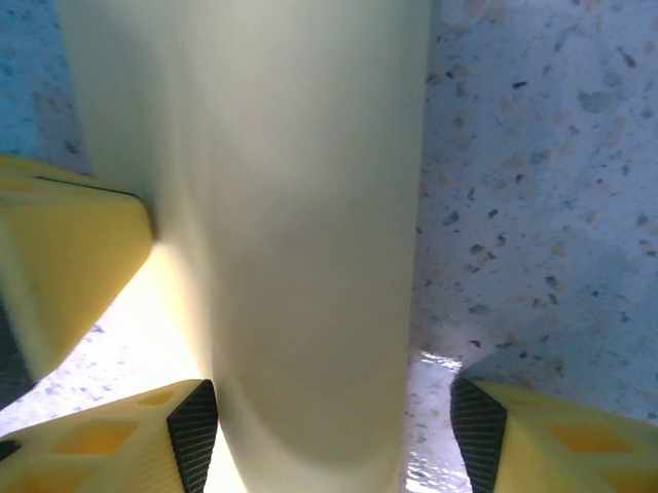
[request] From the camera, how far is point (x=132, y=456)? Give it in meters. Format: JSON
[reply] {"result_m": 0.059}
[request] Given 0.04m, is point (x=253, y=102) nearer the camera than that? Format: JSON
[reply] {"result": false}
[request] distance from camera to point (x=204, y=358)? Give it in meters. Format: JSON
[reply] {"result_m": 0.110}
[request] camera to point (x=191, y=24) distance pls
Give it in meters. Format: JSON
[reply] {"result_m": 0.081}
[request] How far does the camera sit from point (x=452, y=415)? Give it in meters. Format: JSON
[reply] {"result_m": 0.094}
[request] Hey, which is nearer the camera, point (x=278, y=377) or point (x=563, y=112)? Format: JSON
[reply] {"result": "point (x=563, y=112)"}
